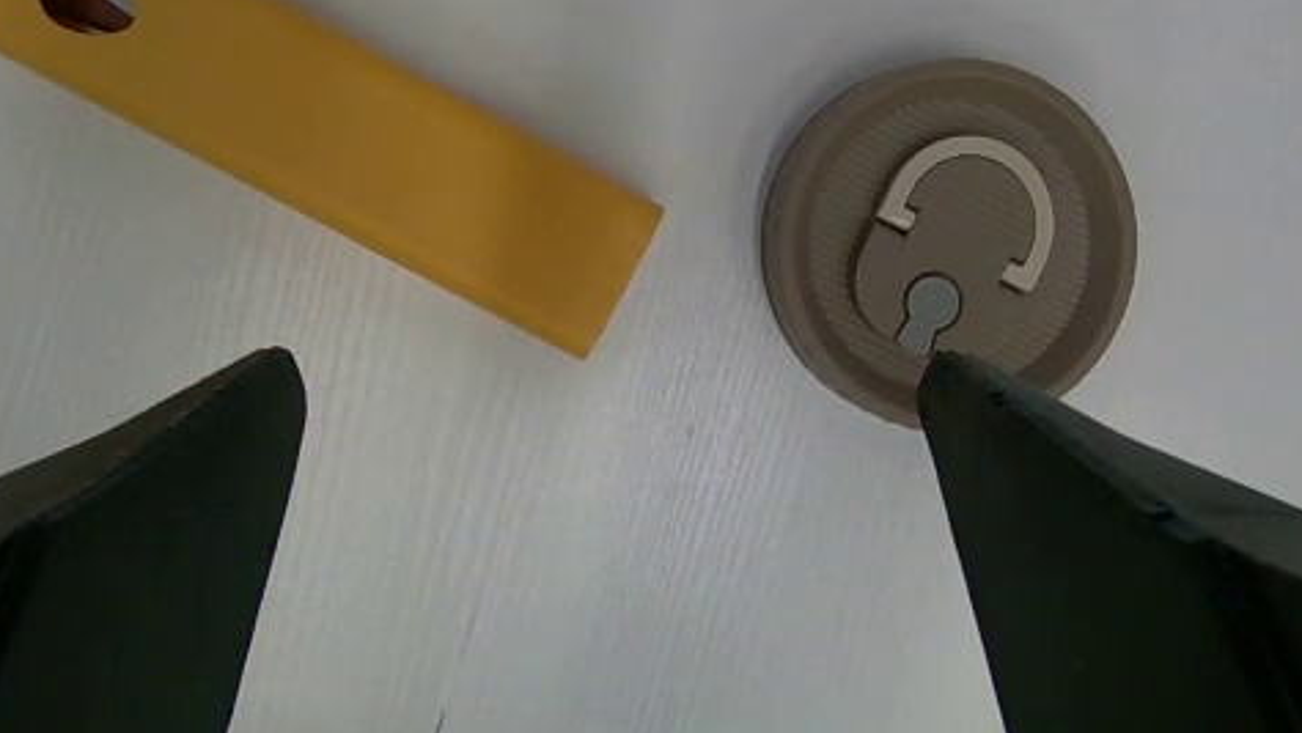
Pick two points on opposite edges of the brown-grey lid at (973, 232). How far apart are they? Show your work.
True size ≈ 11.7 cm
Edges: (764, 280), (1129, 197)
Apparent size = √((1129 - 764)² + (280 - 197)²) = 374 px
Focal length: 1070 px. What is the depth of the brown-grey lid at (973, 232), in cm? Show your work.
Depth = focal length · true size / apparent size = 1070 · 11.7 / 374 = 33.5 cm
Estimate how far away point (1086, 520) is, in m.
0.10
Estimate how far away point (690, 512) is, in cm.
33.7
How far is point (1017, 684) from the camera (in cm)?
11.8
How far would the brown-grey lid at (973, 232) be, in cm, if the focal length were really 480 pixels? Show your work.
Depth = focal length · true size / apparent size = 480 · 11.7 / 374 = 15.0 cm
